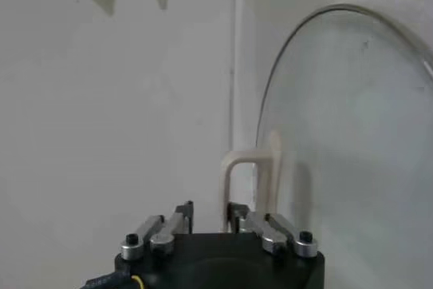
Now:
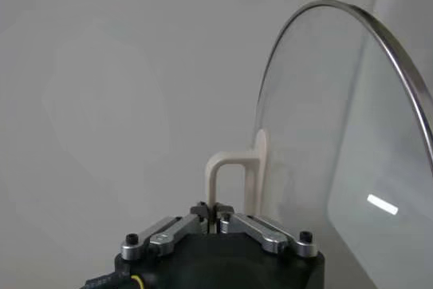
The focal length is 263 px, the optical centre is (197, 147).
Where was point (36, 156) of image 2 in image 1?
out of view
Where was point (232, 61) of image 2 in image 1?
[116, 89]
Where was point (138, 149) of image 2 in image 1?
[31, 182]
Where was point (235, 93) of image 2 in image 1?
[123, 118]
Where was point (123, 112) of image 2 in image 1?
[13, 145]
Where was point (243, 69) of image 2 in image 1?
[128, 96]
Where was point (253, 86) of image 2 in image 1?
[139, 111]
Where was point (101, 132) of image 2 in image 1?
out of view
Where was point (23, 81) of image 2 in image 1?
out of view
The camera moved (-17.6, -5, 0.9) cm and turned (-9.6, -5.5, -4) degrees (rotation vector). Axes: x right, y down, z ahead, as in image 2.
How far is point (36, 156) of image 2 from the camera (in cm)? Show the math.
Same point in image 1: out of view, so can't triangulate
Depth by eye ≈ 62.1 cm
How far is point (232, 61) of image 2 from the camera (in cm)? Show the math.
Same point in image 1: (116, 89)
Lens distortion: small
Corrected for the turn = (116, 89) rotated by (9.6, 5.5, 4) degrees = (145, 38)
Shift in x = 145 − 232 = -87 px
Pixels from centre = 145 − 197 = -52 px
Depth = (focal length × move right − pixels from centre × move ahead) ÷ shift = (263 × (-17.6) − (-52) × 0.9) ÷ (-87) = (-4628.8 − (-46.8)) ÷ (-87) = -4582 ÷ (-87) = 52.7 cm
